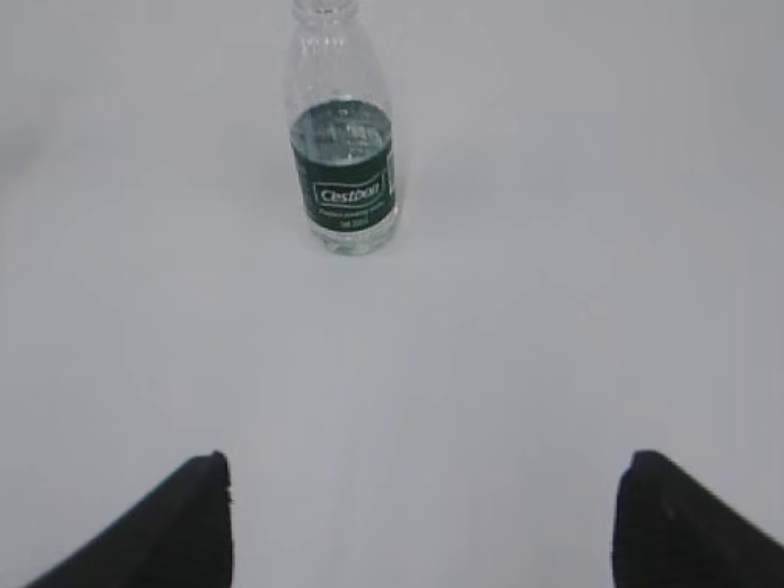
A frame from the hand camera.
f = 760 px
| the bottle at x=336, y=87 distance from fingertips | 12 inches |
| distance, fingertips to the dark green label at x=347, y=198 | 13 inches |
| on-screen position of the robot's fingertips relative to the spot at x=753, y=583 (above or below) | above |
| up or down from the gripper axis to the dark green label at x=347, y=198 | down |
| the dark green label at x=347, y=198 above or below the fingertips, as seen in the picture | above |
